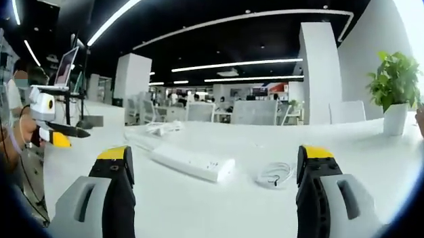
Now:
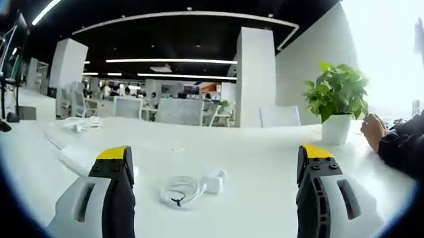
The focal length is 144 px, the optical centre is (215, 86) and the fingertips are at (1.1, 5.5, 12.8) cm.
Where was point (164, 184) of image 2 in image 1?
[260, 171]
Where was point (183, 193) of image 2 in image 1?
[278, 176]
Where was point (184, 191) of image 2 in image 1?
[278, 174]
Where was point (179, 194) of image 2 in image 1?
[274, 176]
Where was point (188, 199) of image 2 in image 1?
[282, 179]
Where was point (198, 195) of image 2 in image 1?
[289, 177]
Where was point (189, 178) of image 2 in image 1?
[283, 163]
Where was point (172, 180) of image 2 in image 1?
[267, 167]
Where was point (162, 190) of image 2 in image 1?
[259, 175]
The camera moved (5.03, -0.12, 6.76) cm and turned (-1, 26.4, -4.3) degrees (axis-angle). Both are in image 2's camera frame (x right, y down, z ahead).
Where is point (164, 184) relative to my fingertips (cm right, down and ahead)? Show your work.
Match in image 1: (260, 171)
Lens distortion: too large to triangulate
Estimated depth ≈ 20.9 cm
Right of the camera ≈ -9.4 cm
Down from the camera ≈ 18.4 cm
From the fingertips = (right, down, depth) − fingertips = (-9.4, 18.4, 20.9) − (1.1, 5.5, 12.8) = (-10.5, 12.9, 8.1) cm
Is that point where the fingertips would close? no
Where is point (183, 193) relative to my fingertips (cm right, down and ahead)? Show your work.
Match in image 1: (278, 176)
Lens distortion: too large to triangulate
Estimated depth ≈ 18.6 cm
Right of the camera ≈ -5.2 cm
Down from the camera ≈ 18.0 cm
From the fingertips = (right, down, depth) − fingertips = (-5.2, 18.0, 18.6) − (1.1, 5.5, 12.8) = (-6.3, 12.5, 5.8) cm
Is that point where the fingertips would close? no
